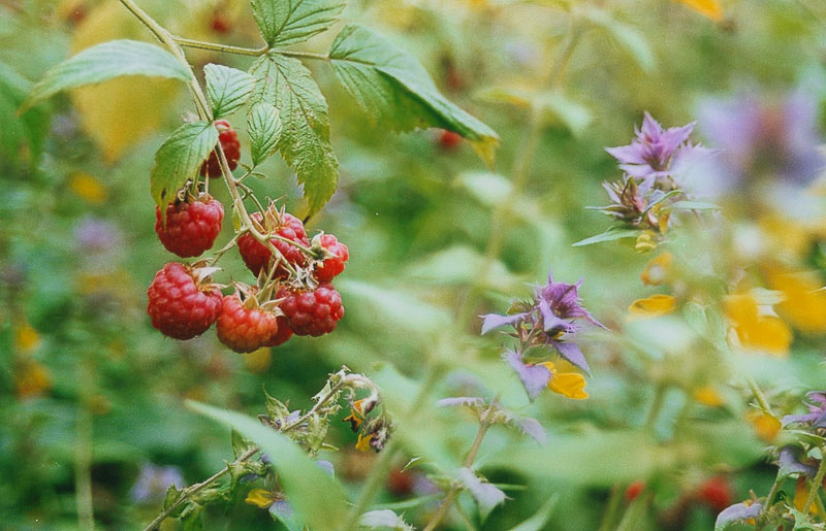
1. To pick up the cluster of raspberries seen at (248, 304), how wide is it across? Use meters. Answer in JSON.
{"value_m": 0.044}
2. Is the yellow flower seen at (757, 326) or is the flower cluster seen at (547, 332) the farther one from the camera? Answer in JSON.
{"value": "flower cluster"}
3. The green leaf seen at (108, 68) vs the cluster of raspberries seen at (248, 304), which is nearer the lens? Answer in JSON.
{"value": "green leaf"}
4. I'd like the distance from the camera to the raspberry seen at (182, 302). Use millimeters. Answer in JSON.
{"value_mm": 288}
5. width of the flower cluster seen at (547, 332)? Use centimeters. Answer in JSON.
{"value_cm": 2.8}
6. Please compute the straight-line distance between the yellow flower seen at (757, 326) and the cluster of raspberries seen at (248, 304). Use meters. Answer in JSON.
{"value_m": 0.125}
